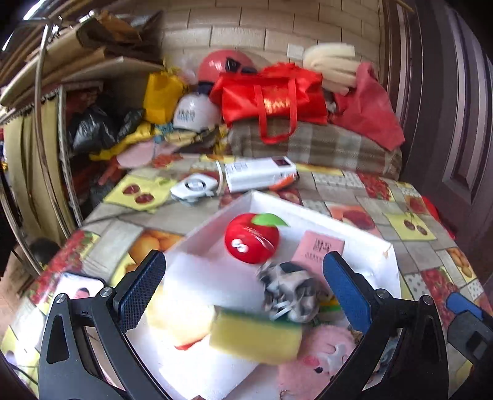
Which horizontal direction does the white tray located at column 382, row 249 take toward the patterned cloth located at column 290, row 289 in this image, right or left?
Left.
The red apple plush wider than 5 inches? True or false?
False.
To get to the white box located at column 259, row 174, what vertical direction in the photo does the red apple plush need to move in?
Up.
compared to the white tray located at column 382, row 249, is the patterned cloth located at column 290, row 289 farther from or closer to the camera?
Closer.
The white box located at column 259, row 174 stays put; to reach it, must the yellow-green sponge move farther from the camera or closer to it?
Farther.
If the red apple plush is the reference, is the yellow-green sponge closer to the camera or farther away?
Closer.
Where the white tray located at column 382, row 249 is the reference, is the yellow-green sponge right or left of it in the photo?
Left.
camera frame: the location of the pink pouch located at column 317, row 249 relative to the red apple plush located at column 251, row 238, as left/right, up/down, forward/back distances?
Right 3 inches, down 0 inches and back 1 inch.
